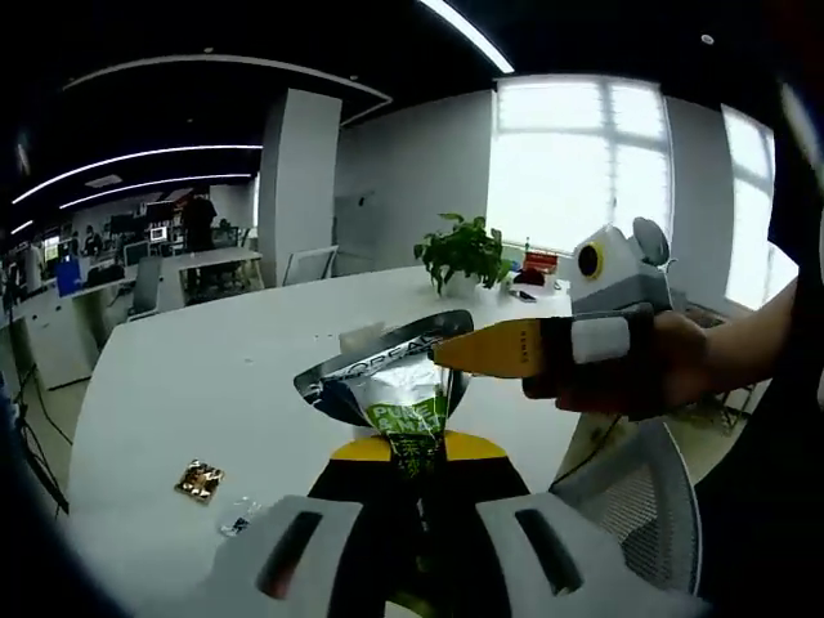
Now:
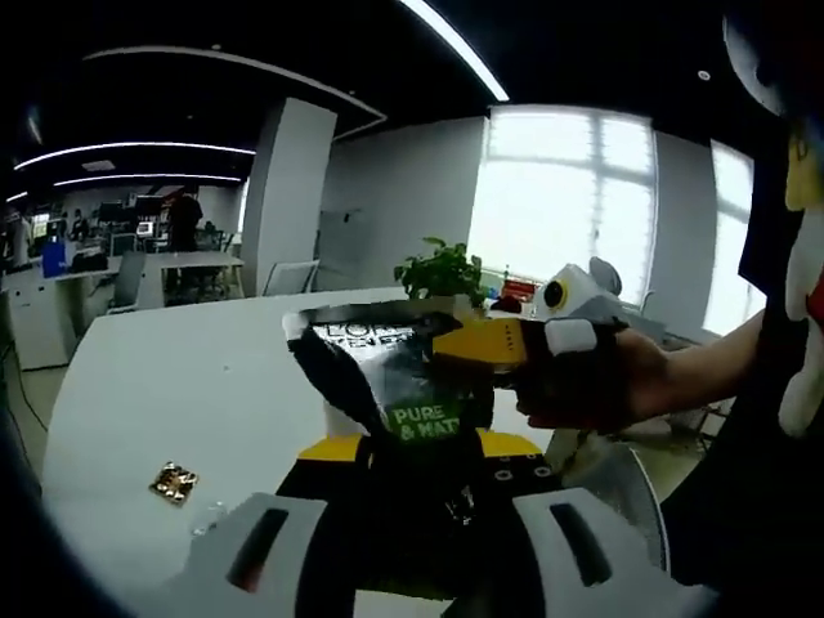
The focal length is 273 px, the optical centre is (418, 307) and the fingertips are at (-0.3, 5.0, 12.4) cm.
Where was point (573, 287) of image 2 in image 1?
[609, 255]
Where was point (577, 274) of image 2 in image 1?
[613, 239]
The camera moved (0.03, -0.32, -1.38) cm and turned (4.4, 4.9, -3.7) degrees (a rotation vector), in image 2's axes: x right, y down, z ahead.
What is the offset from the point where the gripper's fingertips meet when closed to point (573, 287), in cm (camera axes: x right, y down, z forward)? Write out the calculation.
Same point in image 1: (609, 255)
Lens distortion: too large to triangulate
Estimated depth ≈ 19.9 cm
Right of the camera ≈ 12.9 cm
Down from the camera ≈ -1.7 cm
Offset = (right, down, depth) - fingertips = (12.9, -1.7, 19.9) - (-0.3, 5.0, 12.4) = (13.2, -6.7, 7.5) cm
Between the fingers? no
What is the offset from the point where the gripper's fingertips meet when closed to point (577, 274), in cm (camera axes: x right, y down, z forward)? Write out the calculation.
Same point in image 1: (613, 239)
Lens distortion: too large to triangulate
Estimated depth ≈ 19.8 cm
Right of the camera ≈ 13.3 cm
Down from the camera ≈ -2.8 cm
Offset = (right, down, depth) - fingertips = (13.3, -2.8, 19.8) - (-0.3, 5.0, 12.4) = (13.6, -7.8, 7.4) cm
Between the fingers? no
